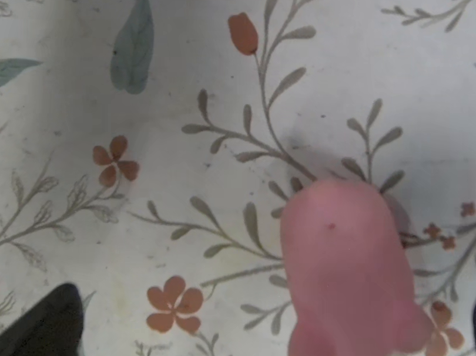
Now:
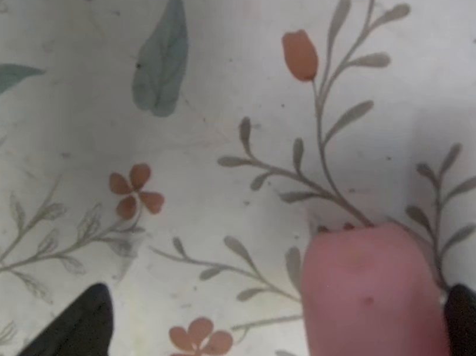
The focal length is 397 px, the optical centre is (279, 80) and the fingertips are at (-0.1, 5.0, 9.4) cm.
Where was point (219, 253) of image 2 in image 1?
[187, 213]
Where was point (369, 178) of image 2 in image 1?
[308, 135]
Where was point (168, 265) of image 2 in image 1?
[144, 228]
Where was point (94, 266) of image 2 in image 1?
[82, 233]
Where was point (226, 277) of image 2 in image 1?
[194, 235]
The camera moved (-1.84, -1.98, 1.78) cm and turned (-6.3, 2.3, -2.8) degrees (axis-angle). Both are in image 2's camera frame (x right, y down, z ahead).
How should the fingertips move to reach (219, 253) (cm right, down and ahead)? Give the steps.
Match in image 1: (187, 213)
Lens distortion: small
With the camera's turn undone = (187, 213) rotated by (6.3, -2.3, 2.8) degrees = (168, 162)
Parallax in y = 162 − 253 = -91 px
Pixels from centre = 162 − 80 = 82 px
Depth = (focal length × move down − pixels from centre × move ahead) ÷ parallax = (397 × (-1.98) − 82 × 1.78) ÷ (-91) = (-786.06 − 145.96) ÷ (-91) = -932.02 ÷ (-91) = 10.2 cm
Right of the camera ≈ -1.5 cm
Down from the camera ≈ 4.2 cm
From the fingertips = (right, down, depth) − fingertips = (-1.5, 4.2, 10.2) − (-0.1, 5.0, 9.4) = (-1.4, -0.8, 0.8) cm
Would closing now pinch that exact spot? maybe
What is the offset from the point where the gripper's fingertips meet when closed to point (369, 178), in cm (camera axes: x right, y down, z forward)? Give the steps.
Match in image 1: (308, 135)
Lens distortion: small
With the camera's turn undone = (308, 135) rotated by (6.3, -2.3, 2.8) degrees = (290, 92)
Parallax in y = 92 − 178 = -86 px
Pixels from centre = 92 − 80 = 12 px
Depth = (focal length × move down − pixels from centre × move ahead) ÷ parallax = (397 × (-1.98) − 12 × 1.78) ÷ (-86) = (-786.06 − 21.36) ÷ (-86) = -807.42 ÷ (-86) = 9.4 cm
Right of the camera = (x − centre x) × depth ÷ focal length = (369 − 279) × 9.4 ÷ 397 = 2.1 cm
Down from the camera = (y − centre y) × depth ÷ focal length = (178 − 80) × 9.4 ÷ 397 = 2.3 cm
From the fingertips = (right, down, depth) − fingertips = (2.1, 2.3, 9.4) − (-0.1, 5.0, 9.4) = (2.2, -2.7, 0.0) cm
Would closing now pinch that exact spot? no
